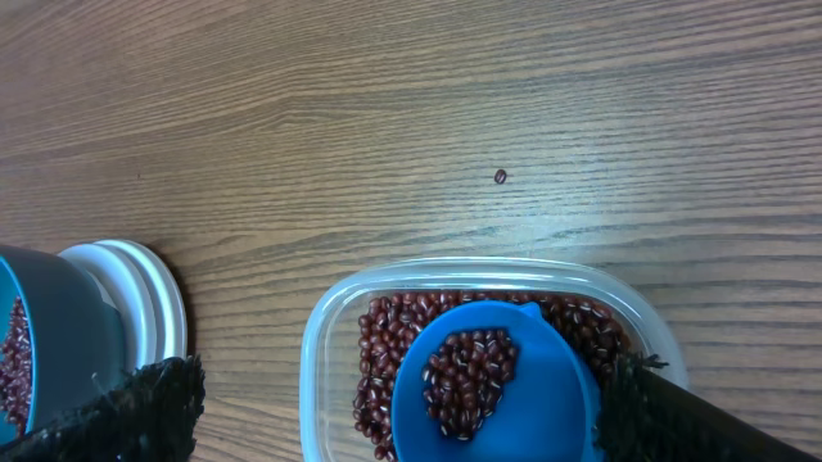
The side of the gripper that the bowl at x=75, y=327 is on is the left.
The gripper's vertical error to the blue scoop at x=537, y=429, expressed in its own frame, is 0.094 m down.
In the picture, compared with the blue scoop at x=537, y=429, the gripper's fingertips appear higher.
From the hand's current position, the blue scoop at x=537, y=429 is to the right.
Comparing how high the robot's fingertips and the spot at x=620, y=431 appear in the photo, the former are higher.
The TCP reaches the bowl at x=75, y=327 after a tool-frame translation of 0.200 m left, 0.086 m down and 0.127 m forward.
